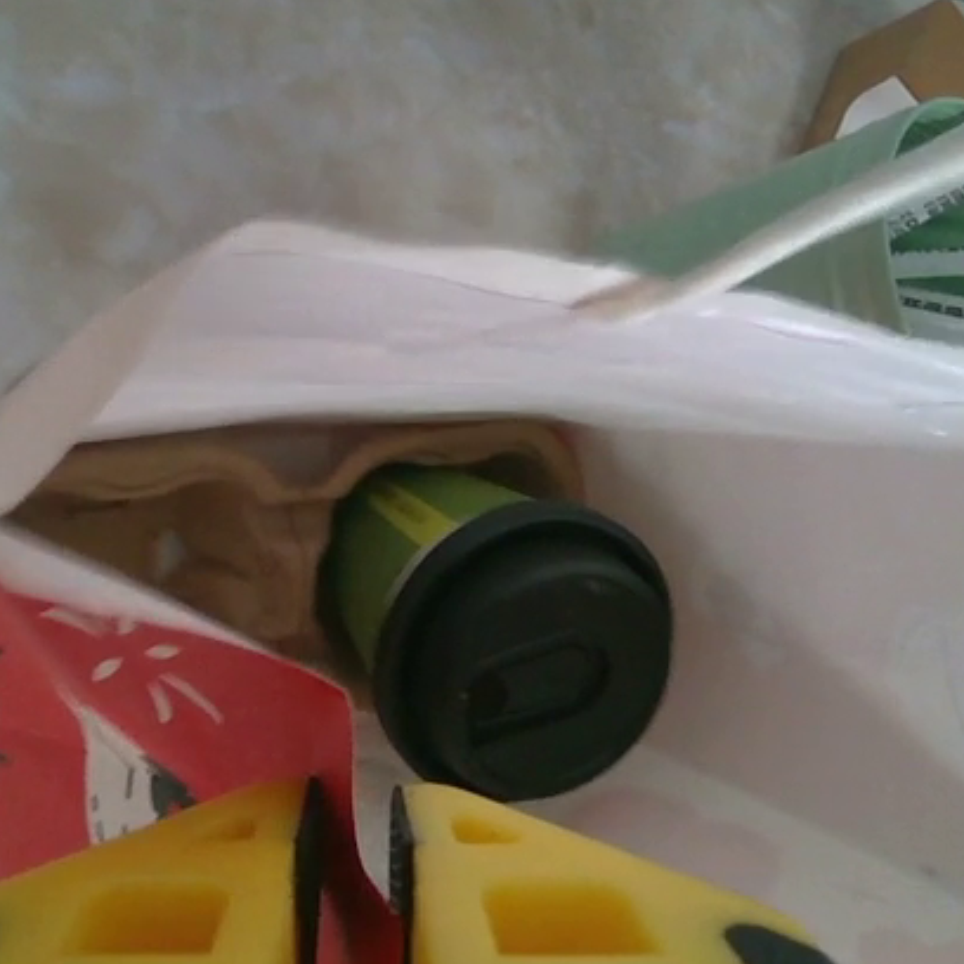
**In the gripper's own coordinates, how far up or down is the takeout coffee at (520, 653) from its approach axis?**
down: 6.4 cm

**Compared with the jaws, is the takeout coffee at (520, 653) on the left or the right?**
right

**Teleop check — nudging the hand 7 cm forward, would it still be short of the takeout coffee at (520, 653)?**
yes

